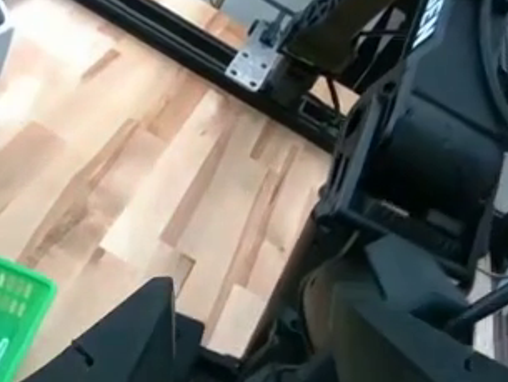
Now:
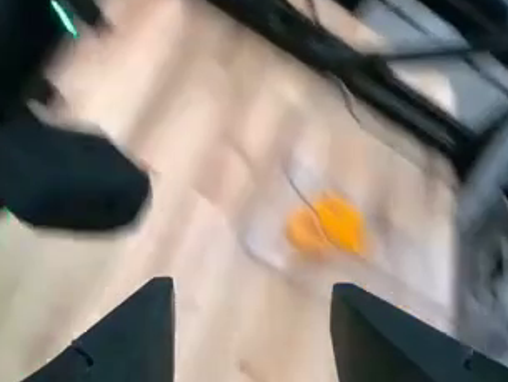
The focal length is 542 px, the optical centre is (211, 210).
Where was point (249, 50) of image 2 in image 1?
[277, 142]
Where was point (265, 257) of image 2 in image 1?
hidden
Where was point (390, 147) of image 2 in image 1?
hidden
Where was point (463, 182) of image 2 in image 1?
[499, 268]
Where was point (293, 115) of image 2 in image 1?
hidden
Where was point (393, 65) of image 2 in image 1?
hidden
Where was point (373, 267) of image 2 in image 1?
hidden
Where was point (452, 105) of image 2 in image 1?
hidden
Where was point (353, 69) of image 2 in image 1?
hidden
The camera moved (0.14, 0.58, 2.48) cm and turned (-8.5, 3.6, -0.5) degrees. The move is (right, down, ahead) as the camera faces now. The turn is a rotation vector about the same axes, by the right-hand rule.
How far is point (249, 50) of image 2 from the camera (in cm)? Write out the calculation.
Match in image 1: (277, 142)
Lens distortion: small
With the camera's turn undone = (277, 142) rotated by (8.5, -3.6, 0.5) degrees = (245, 59)
Disparity in y = 59 - 50 = 9 px, too small to triangulate
Depth ~ 67.1 cm
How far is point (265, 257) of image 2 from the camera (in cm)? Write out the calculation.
Match in image 1: hidden, so can't triangulate
Depth ~ 51.9 cm
